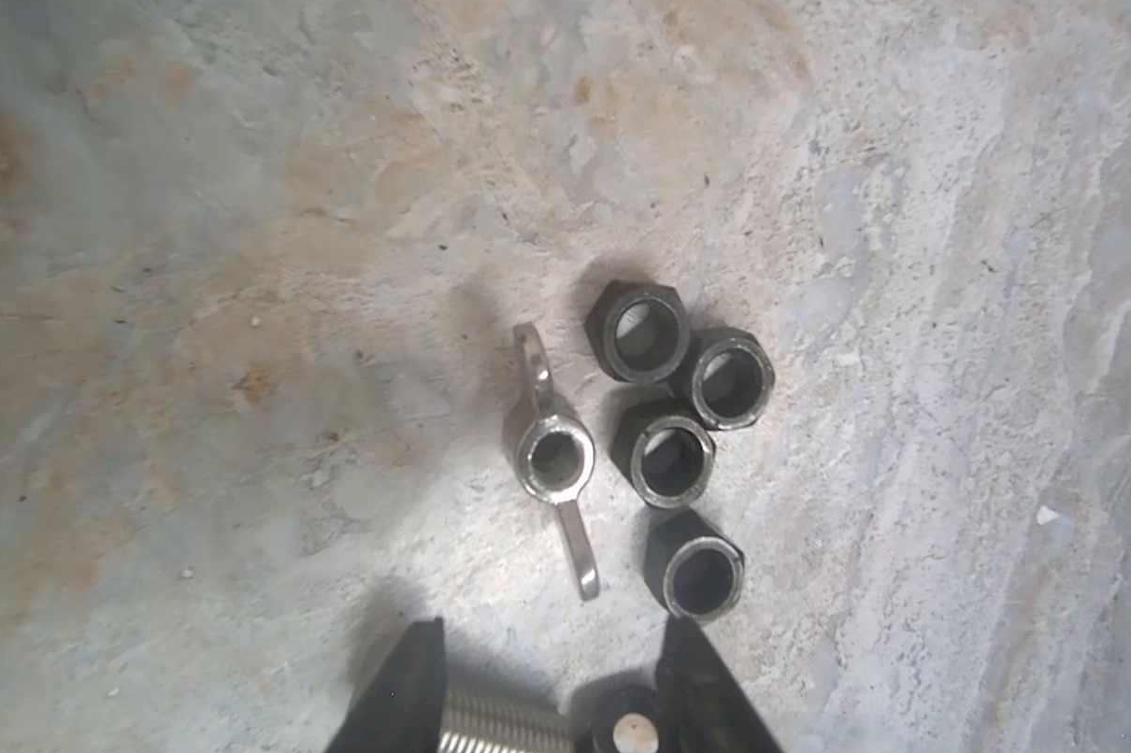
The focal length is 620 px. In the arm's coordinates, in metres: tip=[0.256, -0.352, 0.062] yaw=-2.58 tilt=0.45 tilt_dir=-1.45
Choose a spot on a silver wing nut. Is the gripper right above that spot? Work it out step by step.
Silver wing nut: pixel (551, 463)
Spot straight below the gripper: (499, 509)
Gap right in the picture ≈ 0.011 m
Gap up in the picture ≈ 0.011 m
Picture right, in the arm's axes = (cos(yaw), sin(yaw)) = (cos(-2.58), sin(-2.58)) = (-0.846, -0.533)
Picture up, in the arm's axes = (-sin(yaw), cos(yaw)) = (0.533, -0.846)
Move = gap right × picture right + gap up × picture up = 0.011 × (-0.846, -0.533) + 0.011 × (0.533, -0.846) = (-0.003, -0.015) m
Target = tip + move = (0.256, -0.352) + (-0.003, -0.015) = (0.253, -0.367) m
Distance to move = √((-0.003)² + (-0.015)²) = 0.015 m
Lined up (within 0.02 m)? 0.015 < 0.02, so yes
